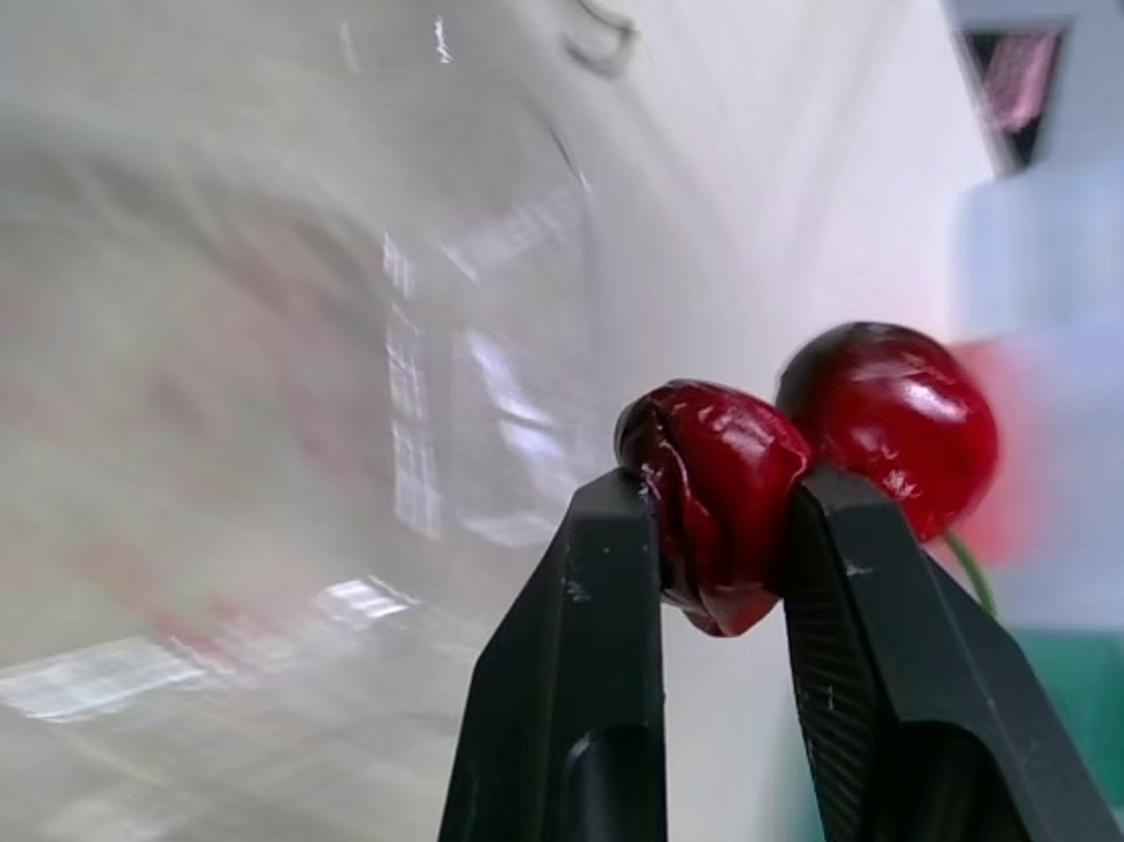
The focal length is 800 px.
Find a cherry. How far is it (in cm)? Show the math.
Position in the image: (715, 454)
Endpoints: (674, 604), (727, 390)
Apparent size = √((727 - 674)² + (604 - 390)²) = 220 px
True size ≈ 2.5 cm
Depth = focal length × true size / apparent size = 800 × 2.5 / 220 = 9.1 cm
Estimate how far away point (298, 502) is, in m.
0.224
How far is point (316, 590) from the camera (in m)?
0.225
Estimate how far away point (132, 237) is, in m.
0.195
